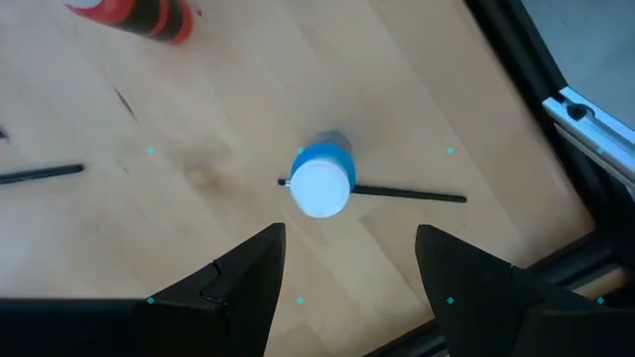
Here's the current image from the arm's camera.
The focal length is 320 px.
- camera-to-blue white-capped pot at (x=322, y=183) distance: 143 mm
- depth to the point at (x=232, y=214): 257 mm
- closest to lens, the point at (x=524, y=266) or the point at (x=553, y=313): The point at (x=553, y=313)
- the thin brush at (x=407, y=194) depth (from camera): 241 mm
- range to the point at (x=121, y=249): 273 mm
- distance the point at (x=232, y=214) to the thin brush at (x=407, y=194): 137 mm
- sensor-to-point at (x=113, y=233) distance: 270 mm
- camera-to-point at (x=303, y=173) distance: 143 mm
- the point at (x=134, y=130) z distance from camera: 246 mm
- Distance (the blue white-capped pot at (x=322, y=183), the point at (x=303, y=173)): 10 mm
